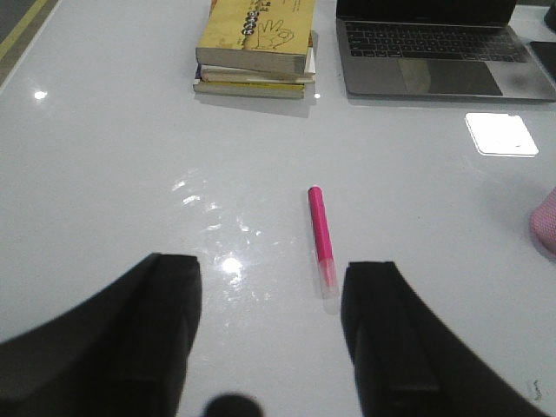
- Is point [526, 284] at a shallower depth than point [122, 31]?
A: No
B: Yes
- B
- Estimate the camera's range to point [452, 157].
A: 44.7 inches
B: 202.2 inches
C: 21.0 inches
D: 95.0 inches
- C
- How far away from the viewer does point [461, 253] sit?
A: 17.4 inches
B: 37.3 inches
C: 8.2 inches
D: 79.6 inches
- A
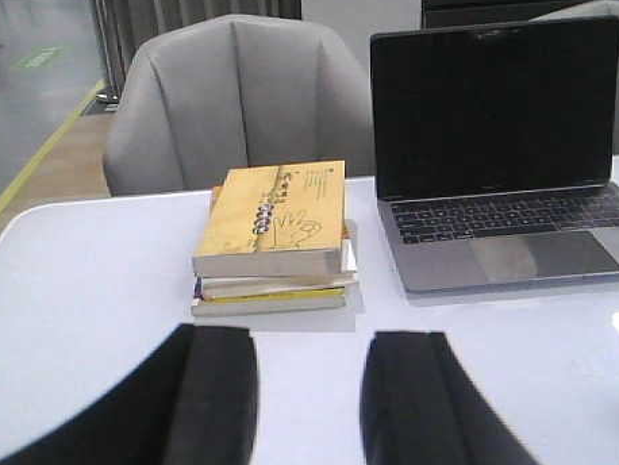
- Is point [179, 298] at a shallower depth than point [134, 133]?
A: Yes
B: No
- A
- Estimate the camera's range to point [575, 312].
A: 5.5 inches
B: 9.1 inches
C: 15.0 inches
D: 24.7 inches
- D
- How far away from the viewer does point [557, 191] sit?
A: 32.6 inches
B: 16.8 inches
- A
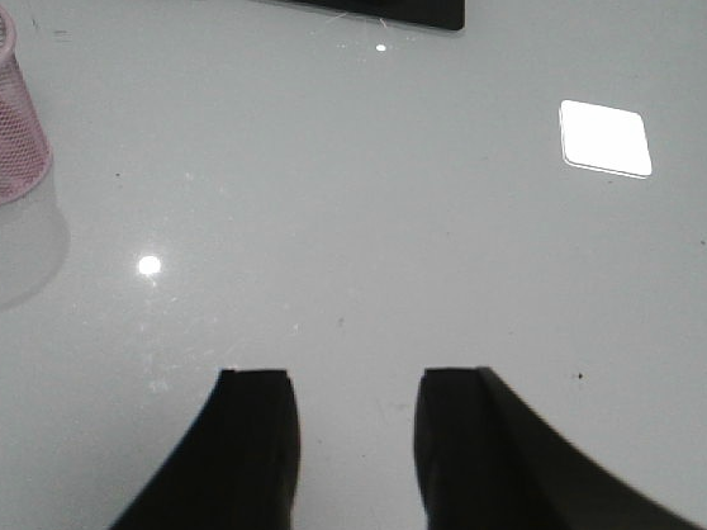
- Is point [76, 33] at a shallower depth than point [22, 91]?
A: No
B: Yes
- A
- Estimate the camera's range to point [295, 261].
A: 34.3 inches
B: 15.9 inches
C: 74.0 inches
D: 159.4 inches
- B
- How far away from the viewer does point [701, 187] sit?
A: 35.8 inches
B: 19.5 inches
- B
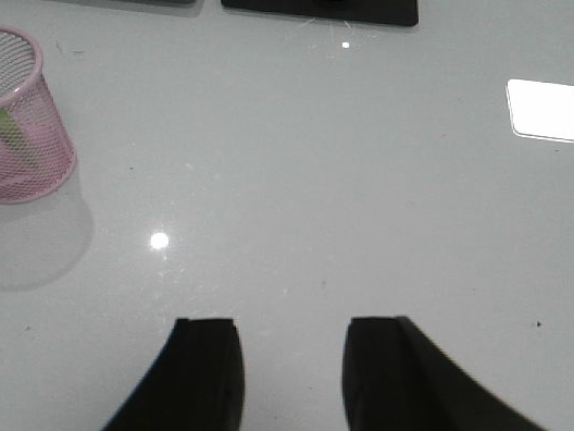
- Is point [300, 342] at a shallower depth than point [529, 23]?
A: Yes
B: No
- A
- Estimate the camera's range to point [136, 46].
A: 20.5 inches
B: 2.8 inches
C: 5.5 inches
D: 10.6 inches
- A
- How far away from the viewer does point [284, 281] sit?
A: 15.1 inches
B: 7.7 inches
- A
